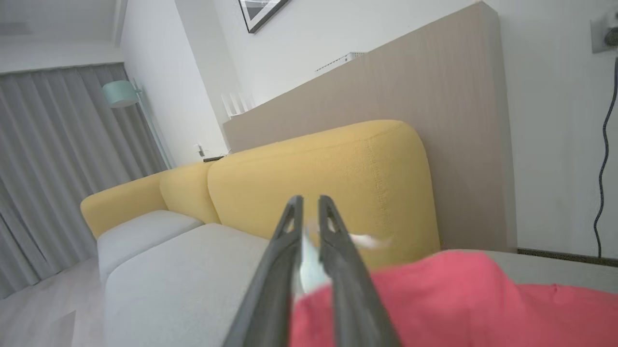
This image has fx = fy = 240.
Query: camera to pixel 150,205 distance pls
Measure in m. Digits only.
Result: 2.139
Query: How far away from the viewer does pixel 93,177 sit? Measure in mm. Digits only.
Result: 2498
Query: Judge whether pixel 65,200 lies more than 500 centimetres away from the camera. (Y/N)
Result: N
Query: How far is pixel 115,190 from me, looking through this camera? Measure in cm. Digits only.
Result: 205.2
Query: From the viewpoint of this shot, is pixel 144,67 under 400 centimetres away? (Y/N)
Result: Y
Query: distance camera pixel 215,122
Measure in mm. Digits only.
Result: 1626
